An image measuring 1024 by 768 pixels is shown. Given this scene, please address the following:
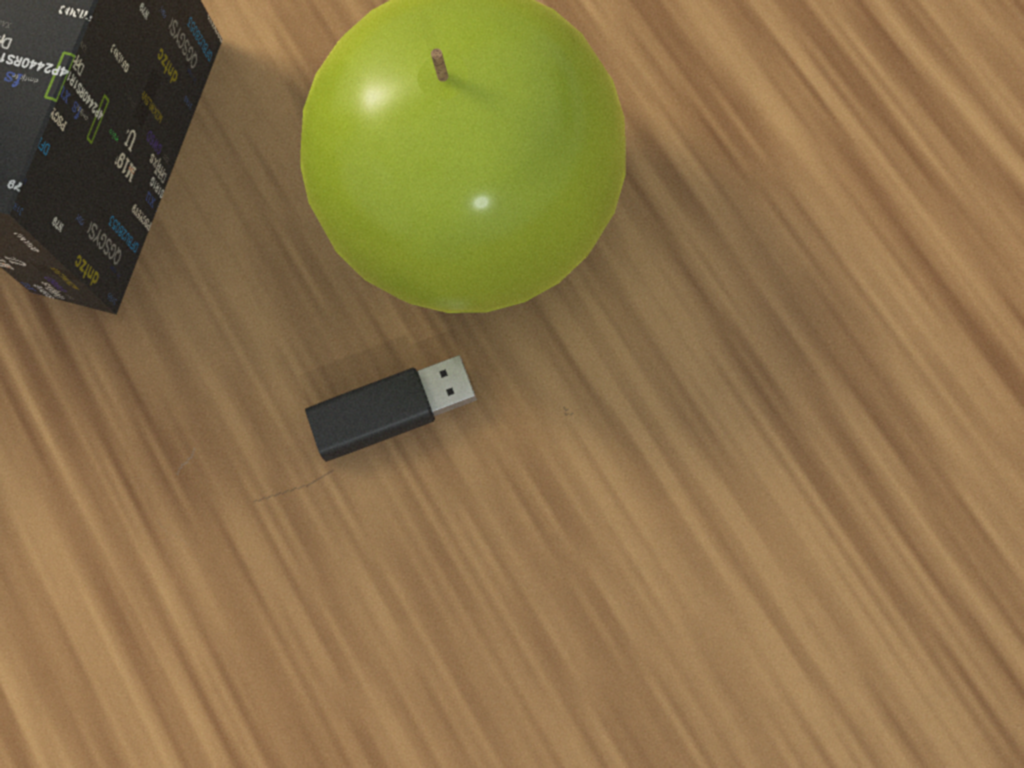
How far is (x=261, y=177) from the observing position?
0.399 metres

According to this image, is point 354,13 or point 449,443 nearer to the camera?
point 449,443

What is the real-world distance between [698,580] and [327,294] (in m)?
0.125

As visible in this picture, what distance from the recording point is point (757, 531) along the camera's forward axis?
357mm

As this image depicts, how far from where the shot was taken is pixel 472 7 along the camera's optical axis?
328 mm

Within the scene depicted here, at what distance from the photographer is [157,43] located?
37.4 centimetres

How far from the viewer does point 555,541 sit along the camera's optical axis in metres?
0.361

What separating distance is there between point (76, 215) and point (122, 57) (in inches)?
1.63

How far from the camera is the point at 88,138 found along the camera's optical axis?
351mm

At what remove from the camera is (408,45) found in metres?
0.323

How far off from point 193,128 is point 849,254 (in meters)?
0.186

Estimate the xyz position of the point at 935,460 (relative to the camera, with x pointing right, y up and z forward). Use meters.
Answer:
(0.107, -0.019, 0.358)

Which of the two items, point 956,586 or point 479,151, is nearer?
point 479,151

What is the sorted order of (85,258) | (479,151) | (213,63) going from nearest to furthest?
(479,151)
(85,258)
(213,63)

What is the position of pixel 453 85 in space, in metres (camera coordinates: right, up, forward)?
(-0.013, 0.067, 0.318)

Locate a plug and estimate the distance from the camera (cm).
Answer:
(388, 407), 36.6 cm

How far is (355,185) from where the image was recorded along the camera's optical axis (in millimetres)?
325

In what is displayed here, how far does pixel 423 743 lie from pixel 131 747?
0.242ft
